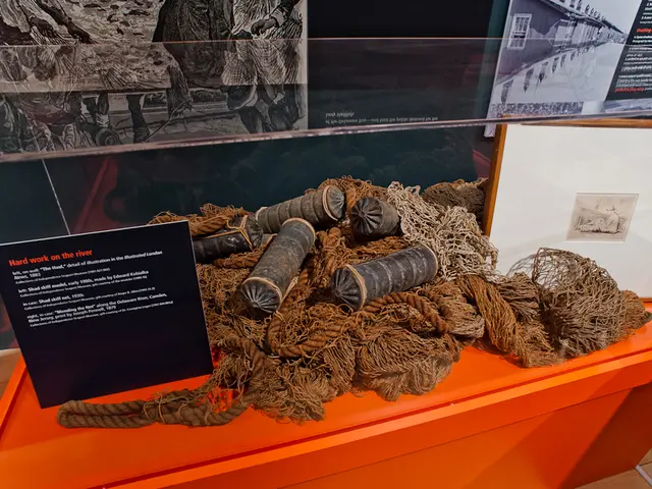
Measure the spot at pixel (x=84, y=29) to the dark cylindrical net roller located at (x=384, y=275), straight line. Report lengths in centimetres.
82.7
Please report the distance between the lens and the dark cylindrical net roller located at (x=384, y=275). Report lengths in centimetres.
102.9
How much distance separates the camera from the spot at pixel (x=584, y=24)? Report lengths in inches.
58.3
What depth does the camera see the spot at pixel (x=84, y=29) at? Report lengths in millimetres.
1201
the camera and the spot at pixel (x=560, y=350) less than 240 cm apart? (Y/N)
Y
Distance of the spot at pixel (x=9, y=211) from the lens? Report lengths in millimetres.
1209
